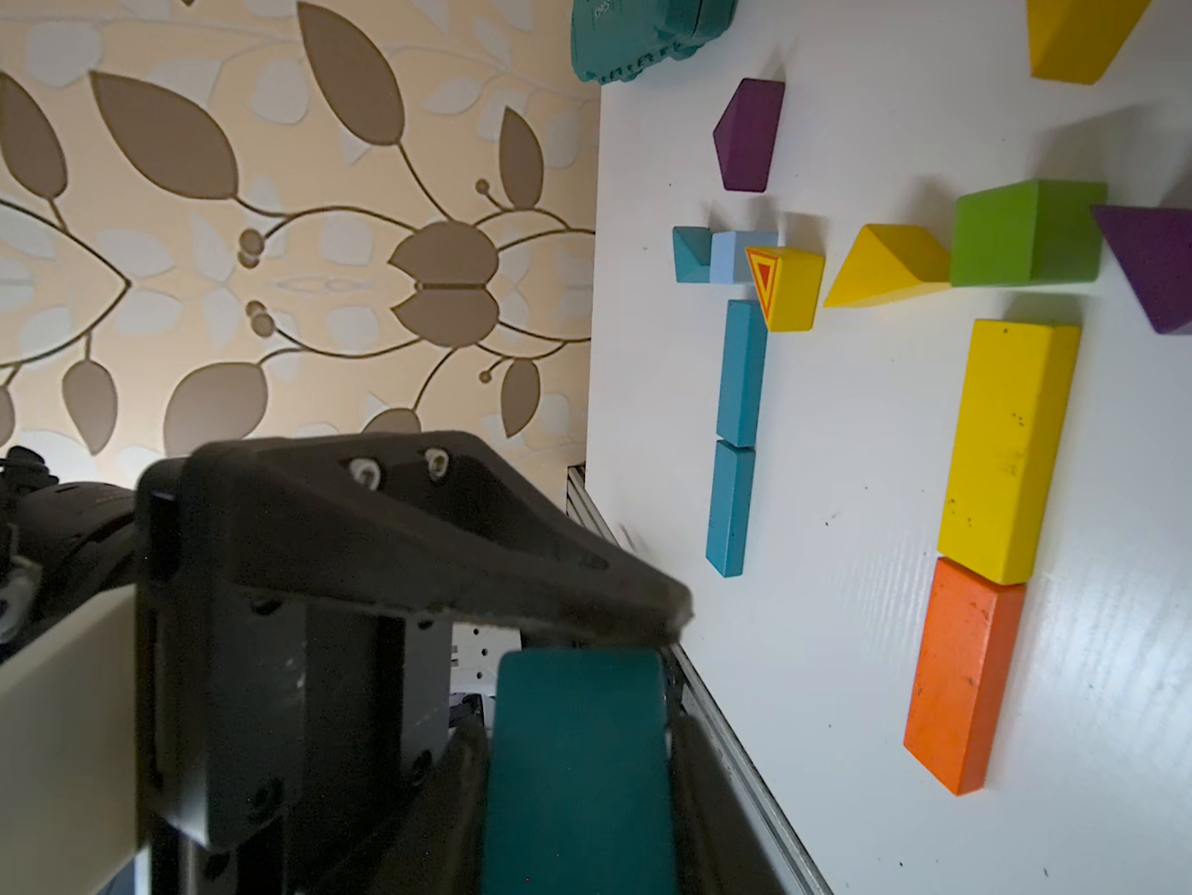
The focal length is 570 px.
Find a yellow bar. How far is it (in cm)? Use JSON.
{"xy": [1008, 449], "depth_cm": 20.7}
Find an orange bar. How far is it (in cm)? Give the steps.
Position in the image: (958, 672)
Endpoints: (937, 779), (981, 577)
Apparent span = √((981 - 937)² + (779 - 577)²) = 207 px
Real span ≈ 8.9 cm
Distance = focal length × real span / apparent span = 570 × 8.9 / 207 = 24.5 cm
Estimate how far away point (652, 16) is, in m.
0.379
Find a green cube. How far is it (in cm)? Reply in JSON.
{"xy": [1026, 231], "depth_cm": 18.2}
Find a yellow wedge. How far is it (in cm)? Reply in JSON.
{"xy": [887, 268], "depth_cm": 23.5}
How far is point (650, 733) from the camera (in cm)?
8.9
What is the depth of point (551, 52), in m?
0.686
